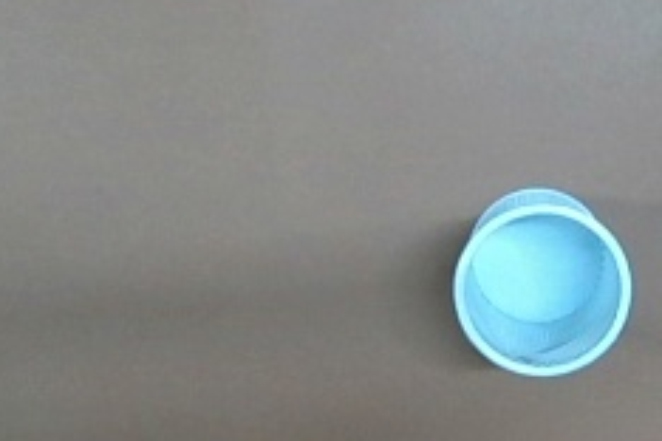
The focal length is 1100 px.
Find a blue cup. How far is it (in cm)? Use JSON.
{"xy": [538, 281], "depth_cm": 65.2}
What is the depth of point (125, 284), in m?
0.66
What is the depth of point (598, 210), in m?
0.65
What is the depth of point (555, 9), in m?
0.63
